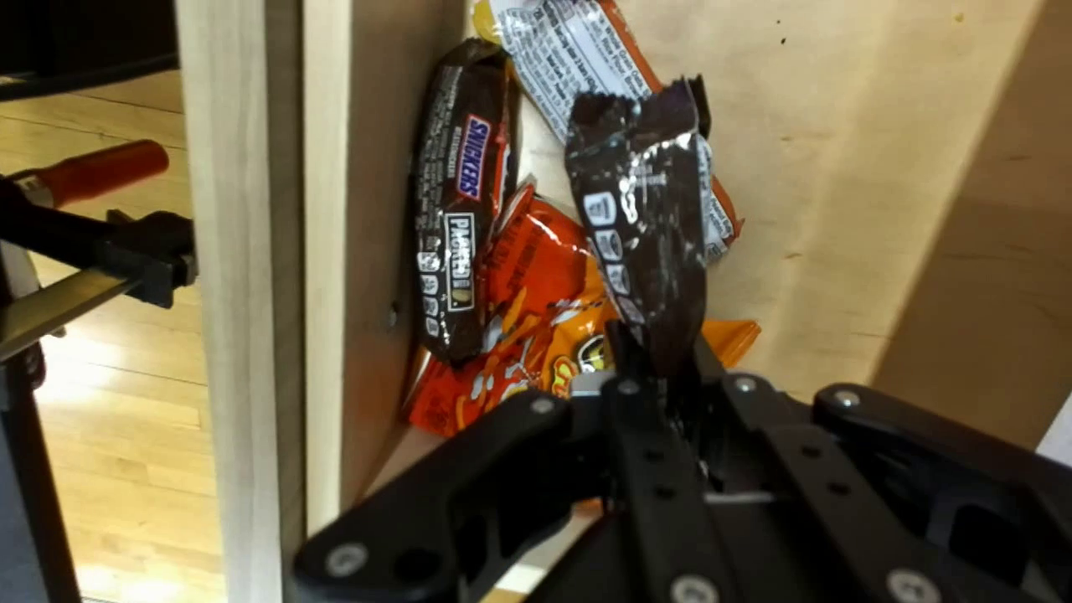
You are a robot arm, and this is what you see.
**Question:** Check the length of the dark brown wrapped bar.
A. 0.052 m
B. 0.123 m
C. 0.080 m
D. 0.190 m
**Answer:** A

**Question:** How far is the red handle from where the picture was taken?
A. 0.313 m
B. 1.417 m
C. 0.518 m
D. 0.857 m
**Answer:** A

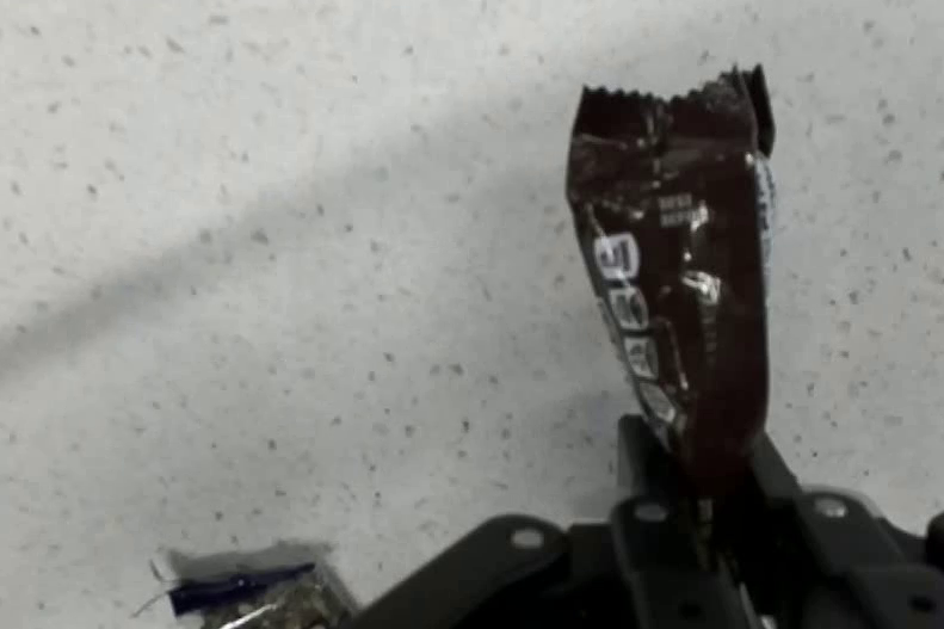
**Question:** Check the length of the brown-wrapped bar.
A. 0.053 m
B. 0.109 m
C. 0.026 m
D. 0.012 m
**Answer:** A

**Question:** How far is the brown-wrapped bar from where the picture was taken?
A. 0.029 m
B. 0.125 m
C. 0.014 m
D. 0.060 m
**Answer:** B

